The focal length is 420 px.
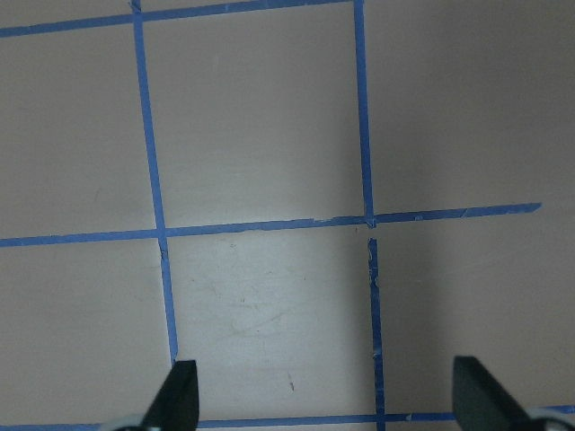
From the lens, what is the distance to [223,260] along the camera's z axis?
48.7 cm

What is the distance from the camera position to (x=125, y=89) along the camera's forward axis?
1.538 ft

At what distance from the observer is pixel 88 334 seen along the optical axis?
1.663ft

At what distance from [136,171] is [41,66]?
0.517 ft

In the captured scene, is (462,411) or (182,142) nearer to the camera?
(462,411)

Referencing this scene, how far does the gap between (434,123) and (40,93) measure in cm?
44.4

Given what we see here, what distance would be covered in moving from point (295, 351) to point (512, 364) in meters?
0.25

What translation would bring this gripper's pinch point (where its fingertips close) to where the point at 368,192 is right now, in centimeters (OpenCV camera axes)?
(7.6, -8.5, 30.8)

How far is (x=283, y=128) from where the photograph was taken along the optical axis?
18.29 inches

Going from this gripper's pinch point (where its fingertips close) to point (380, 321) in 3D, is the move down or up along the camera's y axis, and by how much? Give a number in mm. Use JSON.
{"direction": "down", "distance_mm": 63}

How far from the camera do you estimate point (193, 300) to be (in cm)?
49.5

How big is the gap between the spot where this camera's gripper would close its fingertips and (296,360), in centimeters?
35.5

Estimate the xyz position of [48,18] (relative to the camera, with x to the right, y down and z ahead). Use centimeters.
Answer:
(-27.1, -22.3, 46.4)

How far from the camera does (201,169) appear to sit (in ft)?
1.56

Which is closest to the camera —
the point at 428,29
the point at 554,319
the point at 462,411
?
the point at 462,411

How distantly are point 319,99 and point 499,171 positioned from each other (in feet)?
0.70

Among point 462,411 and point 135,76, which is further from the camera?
point 135,76

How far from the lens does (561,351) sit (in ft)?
1.57

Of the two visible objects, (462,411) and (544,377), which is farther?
(544,377)

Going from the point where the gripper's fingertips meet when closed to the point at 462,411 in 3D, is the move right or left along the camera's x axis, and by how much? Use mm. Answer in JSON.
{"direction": "right", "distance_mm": 44}

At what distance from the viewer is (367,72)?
45.2 centimetres

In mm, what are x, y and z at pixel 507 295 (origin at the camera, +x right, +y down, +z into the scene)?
(247, 89, 473)

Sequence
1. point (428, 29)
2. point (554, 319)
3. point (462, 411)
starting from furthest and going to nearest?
point (554, 319)
point (428, 29)
point (462, 411)

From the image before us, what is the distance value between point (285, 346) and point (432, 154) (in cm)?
27.8

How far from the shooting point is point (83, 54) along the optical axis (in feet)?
1.53

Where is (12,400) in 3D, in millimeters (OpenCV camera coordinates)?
(-352, 233, 524)

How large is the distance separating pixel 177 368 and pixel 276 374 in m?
0.39
